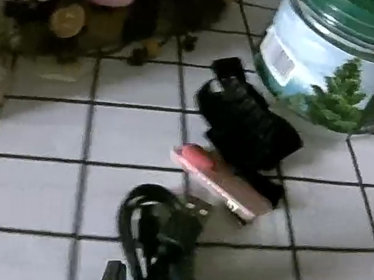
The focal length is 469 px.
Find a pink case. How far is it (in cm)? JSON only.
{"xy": [220, 187], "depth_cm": 20.7}
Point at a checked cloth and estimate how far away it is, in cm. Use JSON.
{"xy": [17, 183], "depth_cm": 20.4}
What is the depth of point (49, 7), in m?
0.245
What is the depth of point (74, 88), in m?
0.246
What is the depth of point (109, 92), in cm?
24.6
